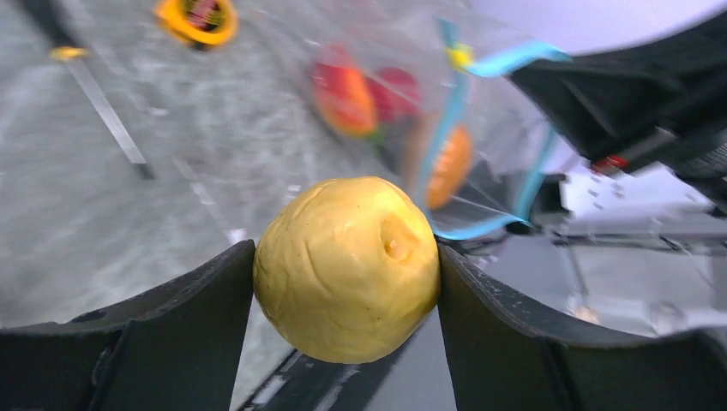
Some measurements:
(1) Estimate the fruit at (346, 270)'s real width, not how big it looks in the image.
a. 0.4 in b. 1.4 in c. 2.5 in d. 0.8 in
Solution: c
